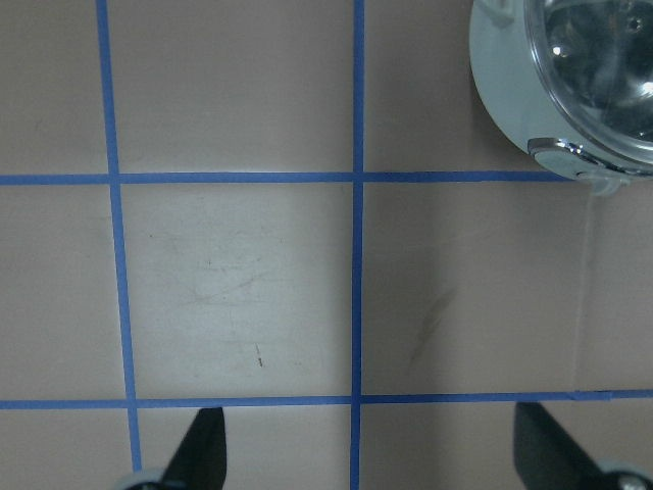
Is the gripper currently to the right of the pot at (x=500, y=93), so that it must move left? no
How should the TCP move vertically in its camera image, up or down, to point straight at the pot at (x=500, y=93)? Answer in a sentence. To point right at the pot at (x=500, y=93), the image-frame shift for the gripper is up.
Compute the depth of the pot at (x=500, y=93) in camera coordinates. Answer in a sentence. The camera is separated from the pot at (x=500, y=93) by 38.2 cm.
